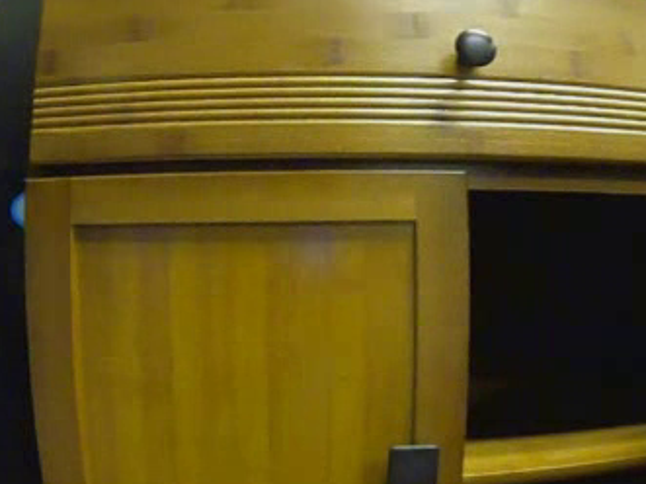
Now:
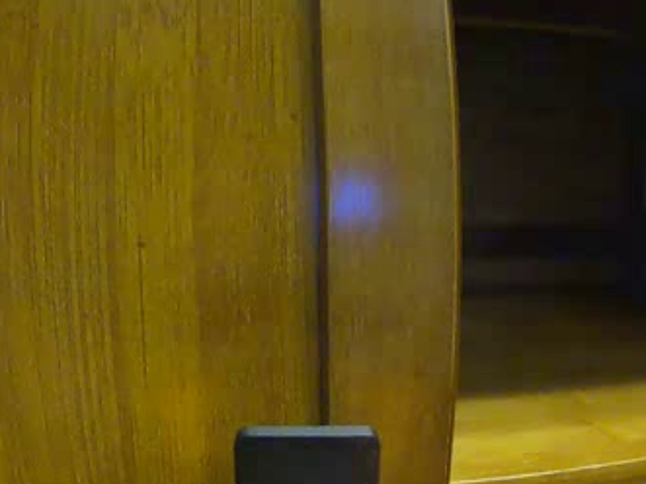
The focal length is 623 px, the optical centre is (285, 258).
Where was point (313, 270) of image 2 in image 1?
[409, 386]
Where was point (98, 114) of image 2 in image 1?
[325, 324]
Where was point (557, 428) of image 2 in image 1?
[513, 453]
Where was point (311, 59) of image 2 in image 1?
[412, 304]
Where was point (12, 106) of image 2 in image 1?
[285, 318]
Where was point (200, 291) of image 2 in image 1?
[364, 395]
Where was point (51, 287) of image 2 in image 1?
[301, 394]
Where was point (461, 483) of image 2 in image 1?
[467, 474]
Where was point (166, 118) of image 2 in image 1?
[354, 327]
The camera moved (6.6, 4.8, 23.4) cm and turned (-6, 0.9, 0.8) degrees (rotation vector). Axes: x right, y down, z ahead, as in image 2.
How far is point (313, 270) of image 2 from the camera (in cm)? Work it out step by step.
Same point in image 1: (409, 386)
Lens distortion: too large to triangulate
Depth by eye ≈ 15.7 cm
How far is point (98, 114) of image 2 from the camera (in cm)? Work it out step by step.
Same point in image 1: (325, 324)
Lens distortion: too large to triangulate
Depth by eye ≈ 15.0 cm
